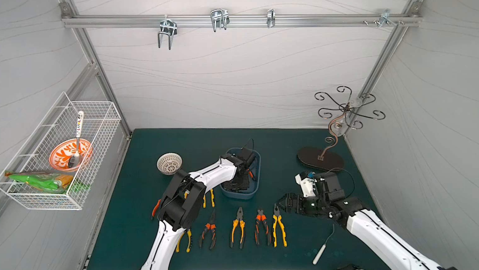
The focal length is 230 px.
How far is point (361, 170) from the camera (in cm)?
114.3
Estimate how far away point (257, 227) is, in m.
0.884
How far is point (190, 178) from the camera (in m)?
0.611
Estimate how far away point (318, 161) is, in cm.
110.2
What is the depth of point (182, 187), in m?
0.630
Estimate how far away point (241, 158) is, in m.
0.835
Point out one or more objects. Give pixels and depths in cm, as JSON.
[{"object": "orange black cutter pliers", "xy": [261, 217], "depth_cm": 91.2}, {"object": "orange black long nose pliers", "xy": [208, 226], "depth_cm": 88.5}, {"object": "orange yellow combination pliers", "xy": [239, 219], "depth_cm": 90.9}, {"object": "small yellow black pliers", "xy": [277, 217], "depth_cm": 91.4}, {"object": "brown metal jewelry stand", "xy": [310, 156], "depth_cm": 111.0}, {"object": "white round strainer", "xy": [169, 163], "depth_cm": 108.2}]
